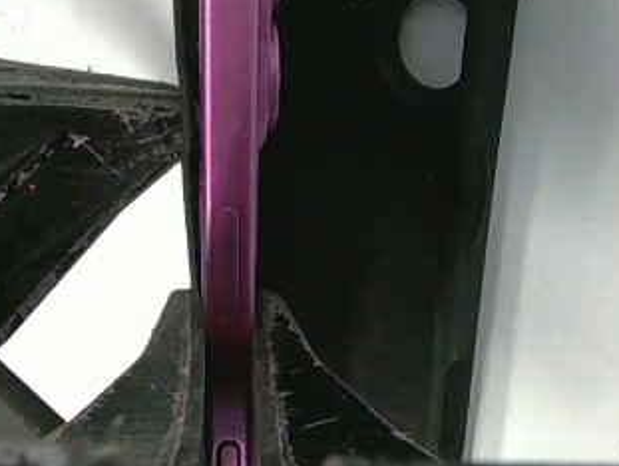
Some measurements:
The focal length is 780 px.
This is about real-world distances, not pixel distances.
how far the spot at (30,283) from the spot at (76,331)
Round it. ~11 centimeters
how far the spot at (60,327) from the spot at (22,429)
Round it. ~8 centimeters
how far the spot at (600,327) from the spot at (76,164)
Round it. ~11 centimeters
Distance of the spot at (76,331) from the lens? Round it. I'd estimate 27 centimeters.
What is the depth value of the spot at (76,164)? Round it. The depth is 17 centimeters.
Where along the depth axis is the spot at (600,327), counting from the camera? Round it. Roughly 13 centimeters.
please estimate depth for the spot at (30,283)
Round it. It's roughly 16 centimeters from the lens.
Please tell me the depth of the spot at (60,327) as seen from the camera. Round it. Its depth is about 27 centimeters.
